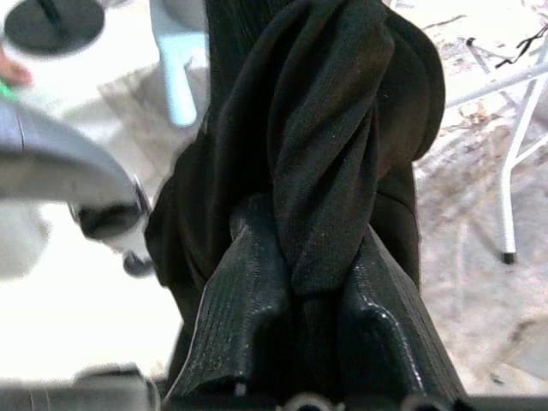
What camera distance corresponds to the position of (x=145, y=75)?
3.468 feet

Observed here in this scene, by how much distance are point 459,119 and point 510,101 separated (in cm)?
20.0

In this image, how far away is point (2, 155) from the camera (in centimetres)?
29.6

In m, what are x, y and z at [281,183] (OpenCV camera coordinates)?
(0.001, -0.003, 0.067)

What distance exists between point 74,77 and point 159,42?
1.412ft

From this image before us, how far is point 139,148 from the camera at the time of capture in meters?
0.952

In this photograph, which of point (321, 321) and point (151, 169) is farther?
point (151, 169)

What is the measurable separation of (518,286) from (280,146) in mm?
1002

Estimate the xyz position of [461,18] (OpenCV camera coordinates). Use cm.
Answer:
(67.1, -65.6, 123.7)

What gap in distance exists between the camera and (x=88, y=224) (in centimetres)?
44.4

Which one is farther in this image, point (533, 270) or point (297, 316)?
point (533, 270)

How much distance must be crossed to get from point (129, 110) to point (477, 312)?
105.4 cm

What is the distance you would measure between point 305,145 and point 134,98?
1.079 metres

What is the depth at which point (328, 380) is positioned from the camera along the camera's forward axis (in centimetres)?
6.1

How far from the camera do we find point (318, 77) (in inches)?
2.70

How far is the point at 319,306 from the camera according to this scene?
0.063m

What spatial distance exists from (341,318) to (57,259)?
0.939m

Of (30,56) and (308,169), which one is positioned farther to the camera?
(30,56)

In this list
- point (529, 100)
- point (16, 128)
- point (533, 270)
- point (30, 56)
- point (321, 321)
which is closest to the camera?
point (321, 321)

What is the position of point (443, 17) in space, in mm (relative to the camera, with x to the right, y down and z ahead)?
(602, -657, 1233)

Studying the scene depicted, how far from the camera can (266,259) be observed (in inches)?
2.43

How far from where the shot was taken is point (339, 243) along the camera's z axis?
0.207 feet

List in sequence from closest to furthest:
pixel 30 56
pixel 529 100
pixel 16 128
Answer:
pixel 16 128, pixel 529 100, pixel 30 56
